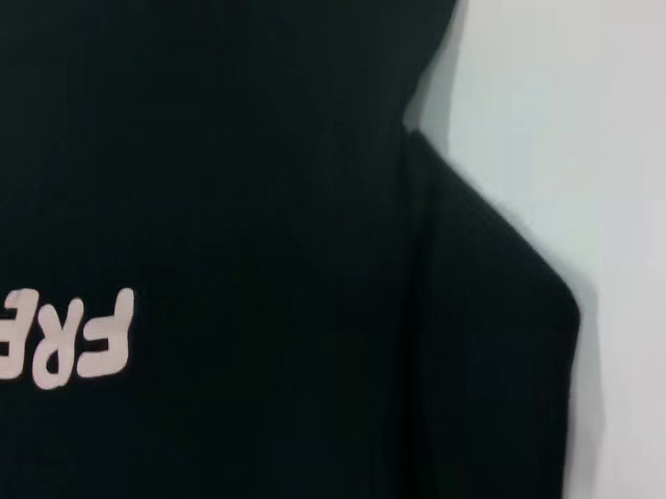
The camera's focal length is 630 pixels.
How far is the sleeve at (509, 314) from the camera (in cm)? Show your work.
True span ~ 6.9 cm
Edge pixels: (405, 316), (578, 313)
Span in the image = sqrt((578 - 405)**2 + (316 - 313)**2) = 173 px
Distance from the camera = focal length * true span / span in the image = 630 * 6.9 / 173 = 25.1 cm
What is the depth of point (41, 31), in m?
0.483
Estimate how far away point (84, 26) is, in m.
0.459
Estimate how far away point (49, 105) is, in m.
0.445
